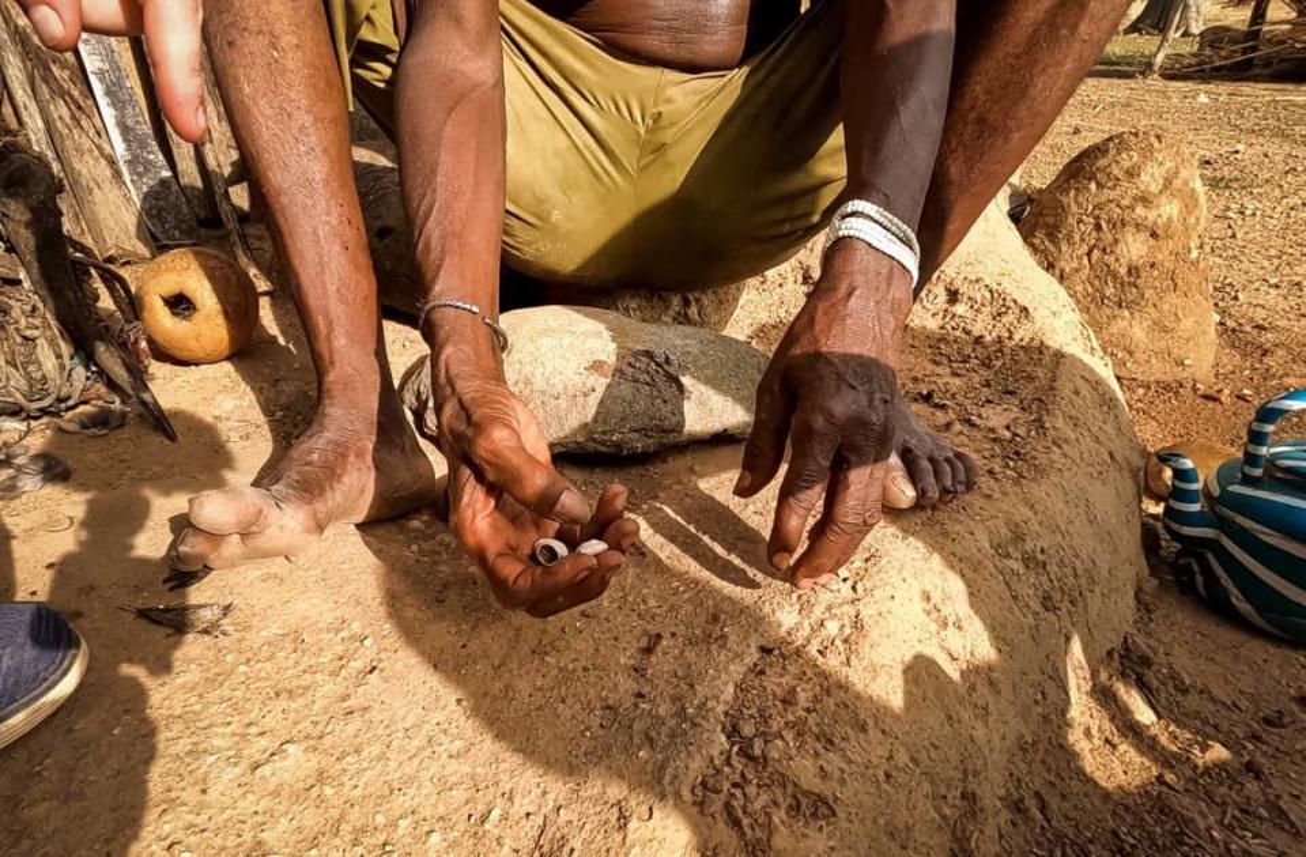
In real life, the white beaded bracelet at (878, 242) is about 0.059 m long.
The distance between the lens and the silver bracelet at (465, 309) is 0.628 m.
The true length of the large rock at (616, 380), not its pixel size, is 0.294 m.
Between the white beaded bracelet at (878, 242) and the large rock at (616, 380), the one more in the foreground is the white beaded bracelet.
